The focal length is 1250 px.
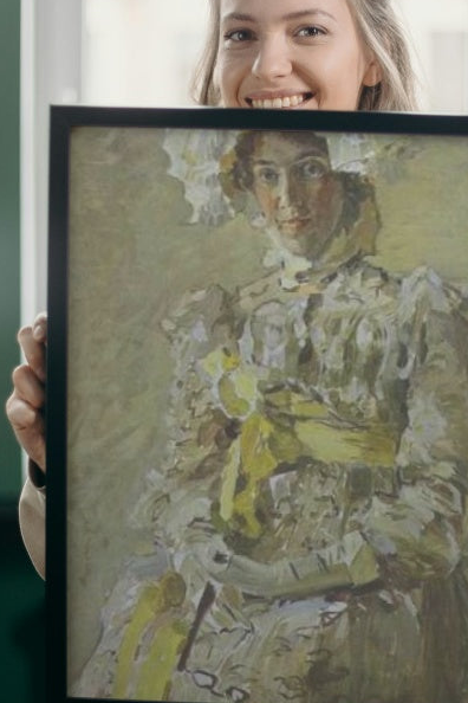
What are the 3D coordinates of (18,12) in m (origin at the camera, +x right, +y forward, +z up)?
(-0.45, 2.62, 0.70)

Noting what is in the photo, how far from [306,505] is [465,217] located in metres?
0.26

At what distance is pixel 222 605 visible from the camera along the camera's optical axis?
101 centimetres

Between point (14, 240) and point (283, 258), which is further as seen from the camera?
point (14, 240)

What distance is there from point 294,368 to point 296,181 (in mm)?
148

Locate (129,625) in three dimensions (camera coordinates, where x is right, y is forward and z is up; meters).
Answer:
(-0.08, 1.01, -0.22)

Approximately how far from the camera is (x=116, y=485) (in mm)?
1012

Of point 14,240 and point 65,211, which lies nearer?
point 65,211

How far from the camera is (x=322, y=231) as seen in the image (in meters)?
0.98

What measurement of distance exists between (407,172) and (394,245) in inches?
2.3

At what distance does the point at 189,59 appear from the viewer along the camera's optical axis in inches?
109

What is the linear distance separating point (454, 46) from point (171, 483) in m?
1.96

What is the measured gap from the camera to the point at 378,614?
1.00 metres

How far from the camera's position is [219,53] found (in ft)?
3.98

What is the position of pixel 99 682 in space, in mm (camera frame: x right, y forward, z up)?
(-108, 1015, -266)

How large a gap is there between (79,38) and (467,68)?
842 millimetres

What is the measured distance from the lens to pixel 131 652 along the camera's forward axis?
1.01 meters

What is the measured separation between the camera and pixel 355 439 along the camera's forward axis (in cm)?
100

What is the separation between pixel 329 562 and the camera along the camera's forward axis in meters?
1.00

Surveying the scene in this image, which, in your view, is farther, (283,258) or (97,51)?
(97,51)

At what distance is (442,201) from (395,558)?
29 centimetres
